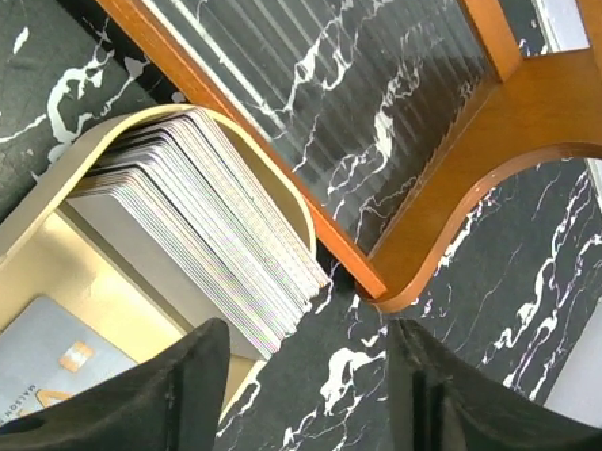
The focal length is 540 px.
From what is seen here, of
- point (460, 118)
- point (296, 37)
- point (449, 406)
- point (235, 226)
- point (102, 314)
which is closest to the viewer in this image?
point (449, 406)

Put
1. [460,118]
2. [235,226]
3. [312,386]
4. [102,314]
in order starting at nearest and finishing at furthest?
[235,226] < [102,314] < [312,386] < [460,118]

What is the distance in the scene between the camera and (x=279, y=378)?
277mm

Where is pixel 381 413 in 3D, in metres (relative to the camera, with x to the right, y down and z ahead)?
(0.051, 0.120, 0.328)

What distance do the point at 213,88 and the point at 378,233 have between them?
13.5 cm

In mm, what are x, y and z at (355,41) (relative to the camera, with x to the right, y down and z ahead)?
(29, -96, 284)

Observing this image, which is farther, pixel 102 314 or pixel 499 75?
pixel 499 75

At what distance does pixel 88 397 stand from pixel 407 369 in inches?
2.63

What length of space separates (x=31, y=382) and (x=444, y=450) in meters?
0.177

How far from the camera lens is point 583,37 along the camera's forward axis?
424 millimetres

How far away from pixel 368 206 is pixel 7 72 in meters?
0.181

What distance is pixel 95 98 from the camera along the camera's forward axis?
21.1 cm

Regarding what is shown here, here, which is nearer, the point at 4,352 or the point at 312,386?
the point at 4,352

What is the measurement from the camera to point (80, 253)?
210mm

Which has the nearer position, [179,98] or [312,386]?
[179,98]

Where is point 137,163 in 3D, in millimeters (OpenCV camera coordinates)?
(-49, -19, 167)

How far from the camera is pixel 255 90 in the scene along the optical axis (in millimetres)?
252

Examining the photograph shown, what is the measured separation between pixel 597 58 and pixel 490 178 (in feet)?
0.506

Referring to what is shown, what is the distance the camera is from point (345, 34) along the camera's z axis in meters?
0.279

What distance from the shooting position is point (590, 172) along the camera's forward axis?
0.463m

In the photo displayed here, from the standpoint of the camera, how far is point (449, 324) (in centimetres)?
36.1

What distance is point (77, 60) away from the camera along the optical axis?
0.206 m

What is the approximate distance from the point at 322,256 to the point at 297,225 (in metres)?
0.067
